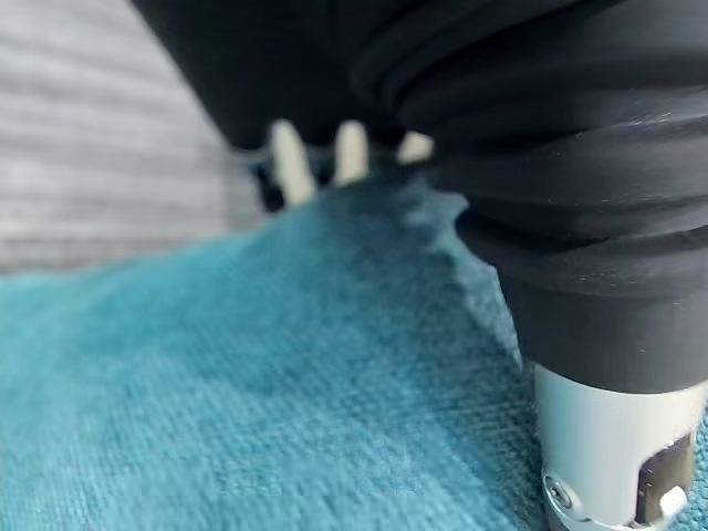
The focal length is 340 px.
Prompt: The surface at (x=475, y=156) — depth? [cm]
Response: 5.9 centimetres

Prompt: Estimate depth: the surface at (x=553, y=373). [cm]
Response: 6.4 centimetres

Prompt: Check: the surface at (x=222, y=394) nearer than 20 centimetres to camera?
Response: yep

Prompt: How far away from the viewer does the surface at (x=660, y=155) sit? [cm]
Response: 4.4 centimetres

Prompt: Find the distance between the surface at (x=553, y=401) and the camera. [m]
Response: 0.065 metres

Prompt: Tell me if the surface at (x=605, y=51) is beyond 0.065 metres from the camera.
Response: nope

